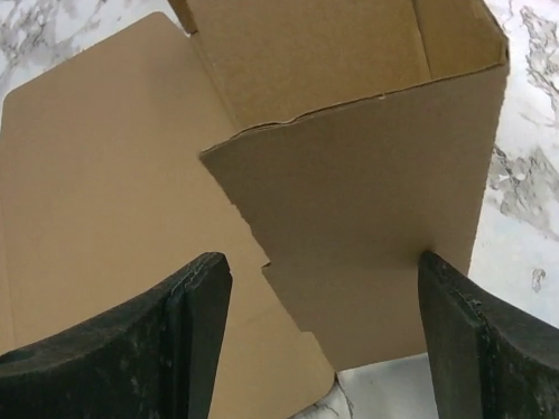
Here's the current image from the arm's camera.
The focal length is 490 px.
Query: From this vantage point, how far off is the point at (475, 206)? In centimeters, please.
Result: 12.0 cm
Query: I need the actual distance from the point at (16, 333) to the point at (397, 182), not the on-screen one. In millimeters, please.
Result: 299 mm
